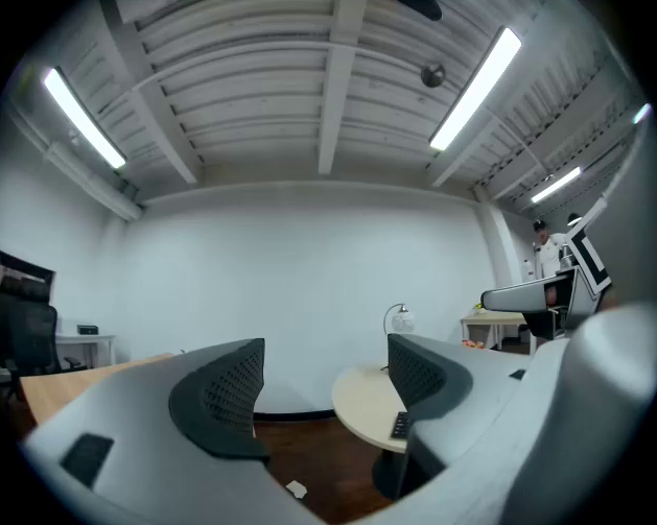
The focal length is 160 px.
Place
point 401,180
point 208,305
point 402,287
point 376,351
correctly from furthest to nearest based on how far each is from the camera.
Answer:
point 401,180 > point 402,287 > point 376,351 > point 208,305

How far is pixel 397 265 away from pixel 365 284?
47.3 centimetres

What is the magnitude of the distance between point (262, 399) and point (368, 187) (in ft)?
8.975

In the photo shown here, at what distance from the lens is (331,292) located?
5.147 feet

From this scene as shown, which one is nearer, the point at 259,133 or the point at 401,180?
the point at 259,133

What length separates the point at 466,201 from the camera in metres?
2.272

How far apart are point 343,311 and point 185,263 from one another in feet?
5.844

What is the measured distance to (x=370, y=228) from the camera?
5.896 ft

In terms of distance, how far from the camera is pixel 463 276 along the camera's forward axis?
6.342 ft

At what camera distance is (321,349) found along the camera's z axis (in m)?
1.445

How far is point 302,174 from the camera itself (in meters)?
1.700

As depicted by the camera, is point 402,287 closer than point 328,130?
No

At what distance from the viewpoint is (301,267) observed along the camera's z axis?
1568mm

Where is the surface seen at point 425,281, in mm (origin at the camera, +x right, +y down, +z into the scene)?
(1208, 238, 1787)

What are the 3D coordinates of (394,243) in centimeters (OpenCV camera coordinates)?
(79.2, -22.5, 181.4)

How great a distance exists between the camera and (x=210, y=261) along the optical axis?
1.427 m

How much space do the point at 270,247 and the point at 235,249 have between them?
1.209 feet
